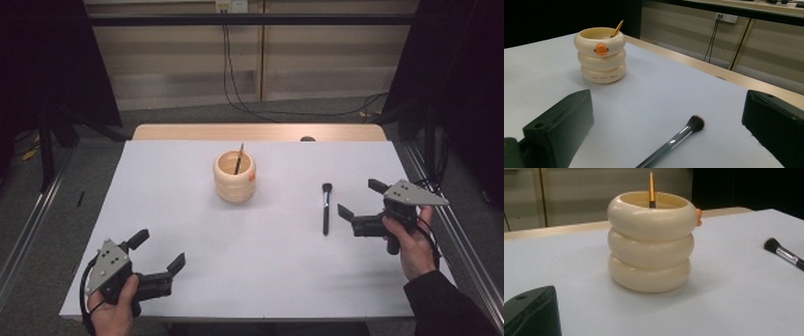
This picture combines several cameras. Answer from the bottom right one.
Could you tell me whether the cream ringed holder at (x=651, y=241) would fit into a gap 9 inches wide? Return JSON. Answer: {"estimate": true}
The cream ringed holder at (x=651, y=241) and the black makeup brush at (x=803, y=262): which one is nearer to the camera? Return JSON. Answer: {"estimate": "cream ringed holder"}
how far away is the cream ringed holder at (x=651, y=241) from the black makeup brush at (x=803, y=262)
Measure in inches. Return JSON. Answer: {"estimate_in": 10.1}
